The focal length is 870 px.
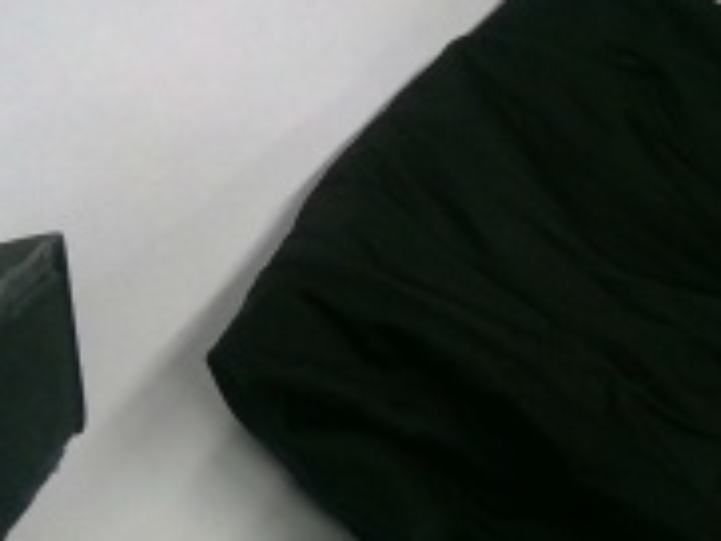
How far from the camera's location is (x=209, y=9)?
0.23 metres

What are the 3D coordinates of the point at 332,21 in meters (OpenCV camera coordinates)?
(-0.008, -0.071, 0.242)

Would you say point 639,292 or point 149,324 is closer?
point 149,324

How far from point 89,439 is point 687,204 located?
0.16 metres

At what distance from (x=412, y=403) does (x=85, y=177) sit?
85mm

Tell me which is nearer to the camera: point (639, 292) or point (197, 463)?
point (197, 463)

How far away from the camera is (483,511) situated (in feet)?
0.52

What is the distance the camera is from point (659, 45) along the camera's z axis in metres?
0.27

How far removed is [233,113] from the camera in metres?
0.21

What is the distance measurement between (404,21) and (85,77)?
0.311 feet

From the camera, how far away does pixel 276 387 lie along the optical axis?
0.16 meters

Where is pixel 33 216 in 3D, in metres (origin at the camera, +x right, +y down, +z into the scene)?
(-0.065, -0.011, 0.178)

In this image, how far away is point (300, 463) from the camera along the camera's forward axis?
15.5 centimetres

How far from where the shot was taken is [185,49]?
21.8 cm

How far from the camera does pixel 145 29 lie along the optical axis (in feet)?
0.71

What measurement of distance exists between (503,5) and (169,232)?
13.6 cm

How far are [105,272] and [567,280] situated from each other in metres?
0.10

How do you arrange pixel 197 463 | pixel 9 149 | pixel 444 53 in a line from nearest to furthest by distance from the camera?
pixel 197 463 < pixel 9 149 < pixel 444 53

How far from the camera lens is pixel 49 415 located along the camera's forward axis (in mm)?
88

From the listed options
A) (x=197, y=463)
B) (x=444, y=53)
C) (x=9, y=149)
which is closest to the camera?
(x=197, y=463)

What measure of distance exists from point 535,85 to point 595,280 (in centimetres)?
6.9

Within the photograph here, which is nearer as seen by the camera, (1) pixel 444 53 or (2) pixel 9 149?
(2) pixel 9 149

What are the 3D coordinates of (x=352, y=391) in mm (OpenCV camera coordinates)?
(-1, 22, 161)
